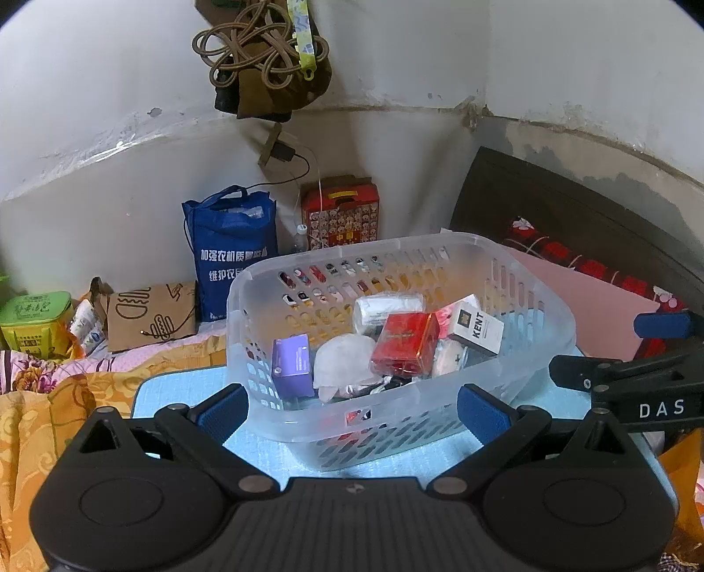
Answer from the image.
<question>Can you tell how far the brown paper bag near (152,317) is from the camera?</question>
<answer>84 cm</answer>
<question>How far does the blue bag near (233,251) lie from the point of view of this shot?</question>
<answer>82 cm</answer>
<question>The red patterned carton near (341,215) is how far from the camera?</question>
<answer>102 cm</answer>
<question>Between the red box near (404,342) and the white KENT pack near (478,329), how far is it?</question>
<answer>8 cm</answer>
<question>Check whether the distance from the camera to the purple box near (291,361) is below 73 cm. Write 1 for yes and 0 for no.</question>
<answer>1</answer>
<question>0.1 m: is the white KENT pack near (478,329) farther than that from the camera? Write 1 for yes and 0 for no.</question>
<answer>1</answer>
